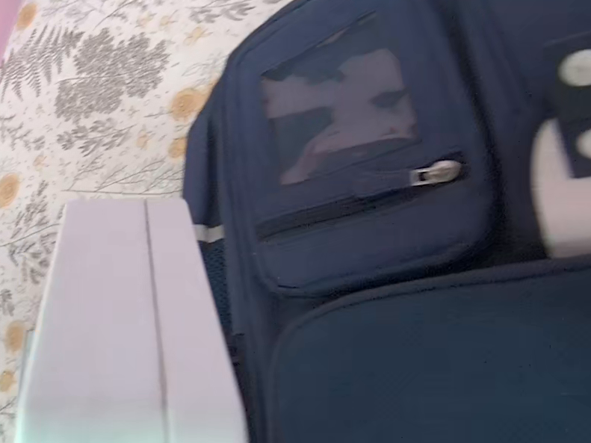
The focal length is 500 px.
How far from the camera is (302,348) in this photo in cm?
25.4

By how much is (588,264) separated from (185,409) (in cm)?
19.7

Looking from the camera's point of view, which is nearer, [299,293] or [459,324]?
[459,324]

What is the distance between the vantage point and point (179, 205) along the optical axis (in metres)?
0.107

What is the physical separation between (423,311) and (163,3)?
1.262 ft

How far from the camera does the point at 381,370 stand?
23.6 centimetres

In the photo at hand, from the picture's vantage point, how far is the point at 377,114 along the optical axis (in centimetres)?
29.9

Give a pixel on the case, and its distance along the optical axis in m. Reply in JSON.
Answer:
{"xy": [526, 394], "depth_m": 0.215}

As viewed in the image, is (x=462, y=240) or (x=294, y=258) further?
(x=294, y=258)

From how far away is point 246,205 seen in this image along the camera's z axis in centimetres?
31.6

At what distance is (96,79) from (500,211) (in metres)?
0.392

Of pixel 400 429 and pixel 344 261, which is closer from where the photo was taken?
pixel 400 429

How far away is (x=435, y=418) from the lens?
0.224 metres

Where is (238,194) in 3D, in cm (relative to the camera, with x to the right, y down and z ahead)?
(-3.7, -1.6, 32.6)

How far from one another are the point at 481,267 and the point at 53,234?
0.365 metres

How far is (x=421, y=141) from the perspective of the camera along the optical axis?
285 mm

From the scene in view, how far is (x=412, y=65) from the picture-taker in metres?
0.299

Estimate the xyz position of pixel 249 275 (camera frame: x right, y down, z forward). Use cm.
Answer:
(-2.9, 2.9, 30.6)
